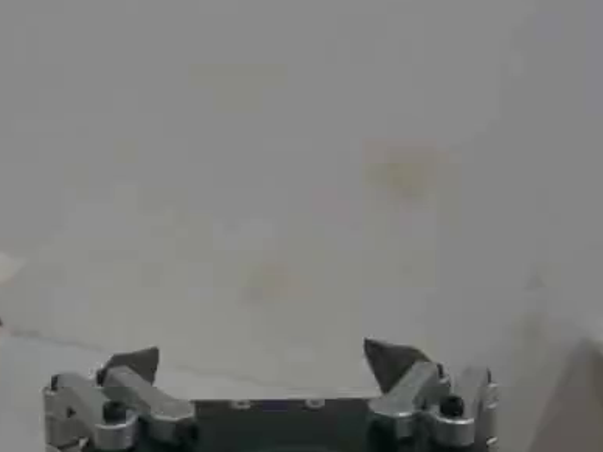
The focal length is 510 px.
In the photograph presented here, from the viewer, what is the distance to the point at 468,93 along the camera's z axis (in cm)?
67.2

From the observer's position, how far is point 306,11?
0.642 meters

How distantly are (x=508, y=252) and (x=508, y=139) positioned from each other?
5.87 inches

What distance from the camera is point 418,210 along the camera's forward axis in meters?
0.692

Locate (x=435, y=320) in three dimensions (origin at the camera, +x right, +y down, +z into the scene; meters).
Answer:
(0.181, 0.130, 0.718)

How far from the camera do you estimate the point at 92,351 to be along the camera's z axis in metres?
0.677

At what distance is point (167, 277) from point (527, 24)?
1.848ft

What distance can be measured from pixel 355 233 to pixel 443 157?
150 millimetres

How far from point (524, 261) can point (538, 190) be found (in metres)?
0.096

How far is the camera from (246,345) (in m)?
0.704

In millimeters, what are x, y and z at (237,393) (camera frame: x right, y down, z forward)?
(-85, 219, 654)

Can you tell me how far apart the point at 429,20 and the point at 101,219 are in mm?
497

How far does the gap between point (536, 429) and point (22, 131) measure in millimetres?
835

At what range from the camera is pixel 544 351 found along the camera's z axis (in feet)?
2.420

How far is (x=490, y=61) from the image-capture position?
2.189 feet

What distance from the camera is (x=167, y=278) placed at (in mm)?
682

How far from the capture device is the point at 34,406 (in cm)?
52.1

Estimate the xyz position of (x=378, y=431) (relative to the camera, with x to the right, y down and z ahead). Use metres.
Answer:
(0.019, 0.052, 0.131)
